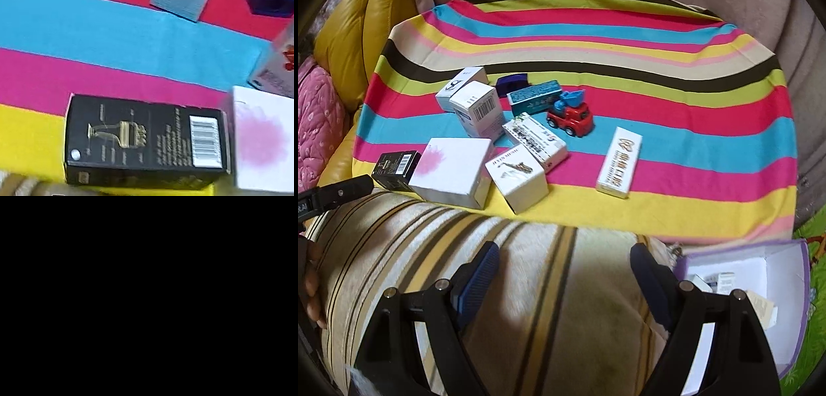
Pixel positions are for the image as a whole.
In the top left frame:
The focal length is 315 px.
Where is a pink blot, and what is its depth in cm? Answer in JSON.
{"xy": [261, 139], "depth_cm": 17.8}
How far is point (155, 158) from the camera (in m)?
0.149
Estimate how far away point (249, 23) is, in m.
0.270
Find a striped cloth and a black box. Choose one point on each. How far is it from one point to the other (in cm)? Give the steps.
Striped cloth: at (29, 27), depth ≈ 20.2 cm
Black box: at (146, 147), depth ≈ 15.0 cm
Gap across the image ≈ 12.0 cm
Depth gap = 20.2 - 15.0 = 5.2 cm
Total distance = sqrt(gap across the image^2 + depth gap^2) = sqrt(12.0^2 + 5.2^2) = 13.1 cm
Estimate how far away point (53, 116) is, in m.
0.182
